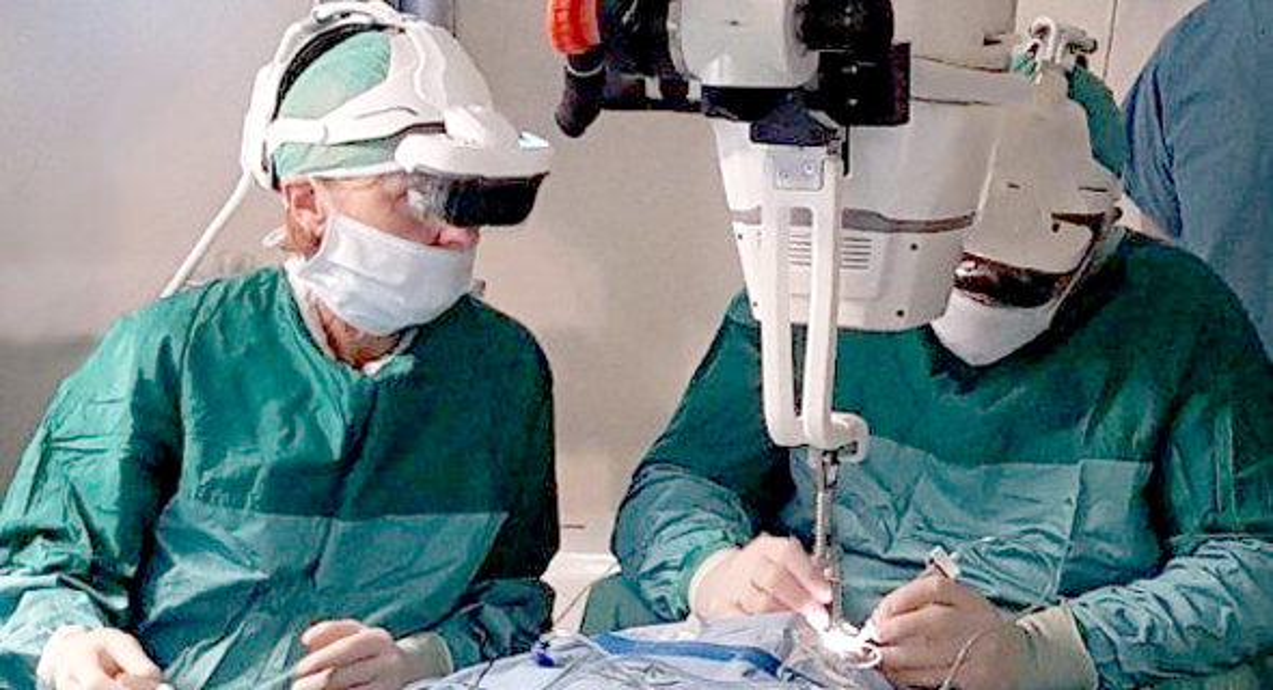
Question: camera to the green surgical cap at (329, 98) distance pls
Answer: 2324 millimeters

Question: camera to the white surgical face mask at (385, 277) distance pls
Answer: 2318 millimeters

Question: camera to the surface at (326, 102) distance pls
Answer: 2324 millimeters

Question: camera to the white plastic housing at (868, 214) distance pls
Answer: 2015 millimeters

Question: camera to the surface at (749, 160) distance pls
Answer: 2002 millimeters

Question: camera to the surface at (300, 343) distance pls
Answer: 2354 millimeters

